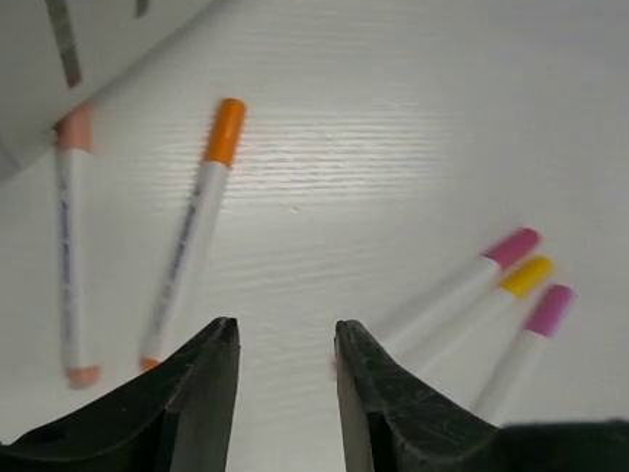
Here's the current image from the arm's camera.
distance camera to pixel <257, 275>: 24.8 cm
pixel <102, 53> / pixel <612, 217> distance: 26.9 cm
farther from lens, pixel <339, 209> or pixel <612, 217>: pixel <612, 217>
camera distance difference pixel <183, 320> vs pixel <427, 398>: 14.5 cm
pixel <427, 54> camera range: 29.2 cm
